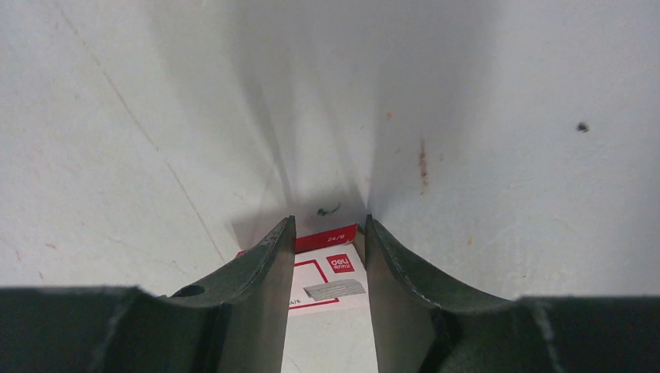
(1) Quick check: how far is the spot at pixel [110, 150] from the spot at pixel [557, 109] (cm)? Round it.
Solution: 19cm
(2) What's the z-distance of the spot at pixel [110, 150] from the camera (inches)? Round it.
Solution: 6in
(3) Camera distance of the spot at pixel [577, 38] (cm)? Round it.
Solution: 10cm
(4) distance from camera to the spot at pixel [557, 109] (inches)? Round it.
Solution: 4in
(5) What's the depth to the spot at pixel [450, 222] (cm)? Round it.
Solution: 14cm
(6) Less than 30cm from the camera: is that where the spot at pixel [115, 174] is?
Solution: yes
